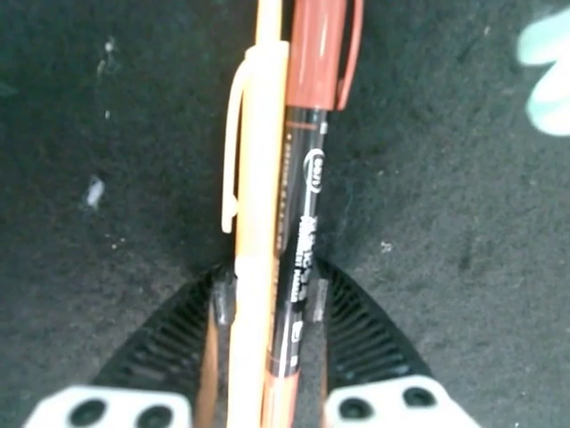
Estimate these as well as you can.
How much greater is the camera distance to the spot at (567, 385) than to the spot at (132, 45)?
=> 5.9 centimeters
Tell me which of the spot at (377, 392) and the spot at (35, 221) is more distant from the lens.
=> The spot at (35, 221)
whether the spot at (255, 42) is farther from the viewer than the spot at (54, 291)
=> No
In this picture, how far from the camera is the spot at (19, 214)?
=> 11.9 centimeters
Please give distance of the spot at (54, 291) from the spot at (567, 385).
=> 19.9 centimeters
